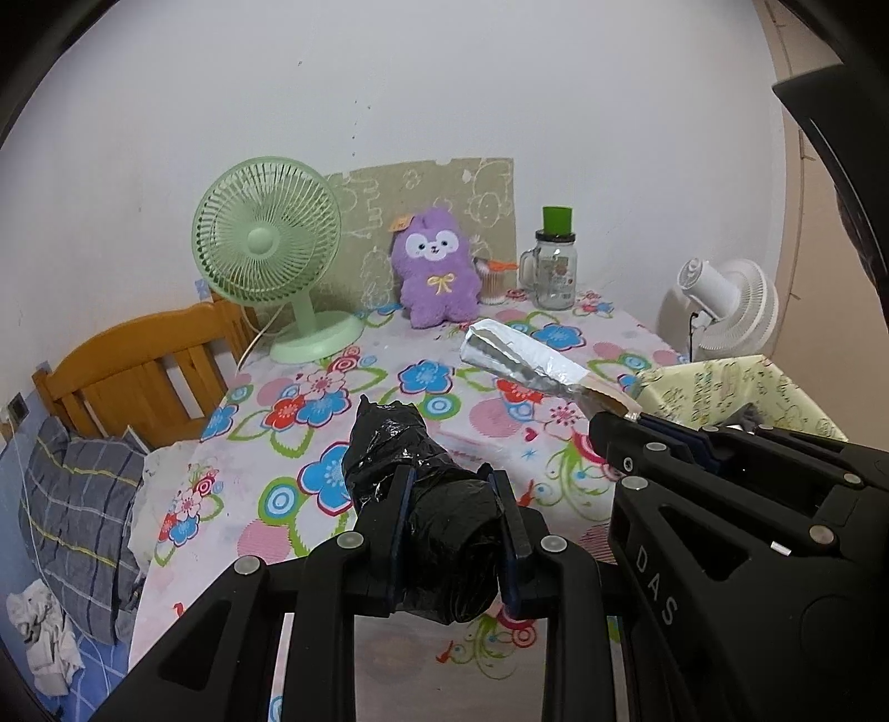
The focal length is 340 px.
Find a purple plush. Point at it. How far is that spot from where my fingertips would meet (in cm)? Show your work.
Where the fingertips would meet: pixel (447, 477), depth ~ 13.1 cm
Purple plush: pixel (430, 254), depth ~ 53.8 cm
Ahead = object depth - fingertip depth = 53.8 - 13.1 = 40.7 cm
Right of the fingertips ~ -2.9 cm
Down from the fingertips ~ -25.6 cm
Straight-line distance = sqrt(ahead**2 + right**2 + down**2) = sqrt(40.7**2 + (-2.9)**2 + (-25.6)**2) = 48.2 cm
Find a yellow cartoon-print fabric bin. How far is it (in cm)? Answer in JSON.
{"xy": [699, 394], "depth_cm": 25.4}
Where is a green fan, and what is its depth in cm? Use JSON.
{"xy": [266, 224], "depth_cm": 34.8}
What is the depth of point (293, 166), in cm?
33.1
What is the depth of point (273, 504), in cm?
28.5
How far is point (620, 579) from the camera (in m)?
0.06
